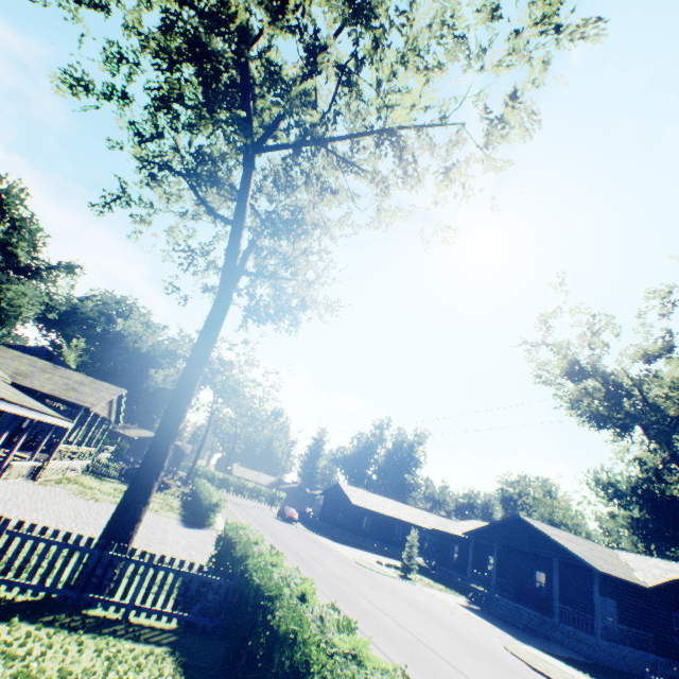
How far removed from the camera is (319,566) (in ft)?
68.4

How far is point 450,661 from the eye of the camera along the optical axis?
448 inches

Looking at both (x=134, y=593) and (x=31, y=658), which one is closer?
(x=31, y=658)

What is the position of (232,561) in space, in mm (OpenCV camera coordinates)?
(-3141, 6547, 10000)

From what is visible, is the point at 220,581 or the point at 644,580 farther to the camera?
the point at 644,580

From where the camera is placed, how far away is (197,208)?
20.6 meters

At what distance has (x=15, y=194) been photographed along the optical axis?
151 ft

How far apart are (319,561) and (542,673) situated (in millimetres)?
13060

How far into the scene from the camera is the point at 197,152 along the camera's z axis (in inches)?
567

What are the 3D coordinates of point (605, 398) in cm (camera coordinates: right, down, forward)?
(1482, 328, 1894)

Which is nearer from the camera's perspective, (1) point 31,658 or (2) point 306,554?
(1) point 31,658

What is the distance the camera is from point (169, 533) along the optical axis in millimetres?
16859

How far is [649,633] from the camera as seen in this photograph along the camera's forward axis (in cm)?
2048

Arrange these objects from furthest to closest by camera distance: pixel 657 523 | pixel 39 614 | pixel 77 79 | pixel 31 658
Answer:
pixel 657 523 → pixel 77 79 → pixel 39 614 → pixel 31 658

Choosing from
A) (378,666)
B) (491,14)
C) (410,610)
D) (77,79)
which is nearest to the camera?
(378,666)

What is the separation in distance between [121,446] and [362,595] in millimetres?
62865

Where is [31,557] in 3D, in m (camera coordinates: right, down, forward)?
(-6.52, 4.62, 7.19)

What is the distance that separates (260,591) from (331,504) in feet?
154

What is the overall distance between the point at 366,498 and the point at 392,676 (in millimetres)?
46918

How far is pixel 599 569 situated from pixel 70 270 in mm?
73314

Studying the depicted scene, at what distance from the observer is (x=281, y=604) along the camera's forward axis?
20.0ft

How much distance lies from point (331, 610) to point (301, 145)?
12168 mm

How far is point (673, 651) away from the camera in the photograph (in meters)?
20.7
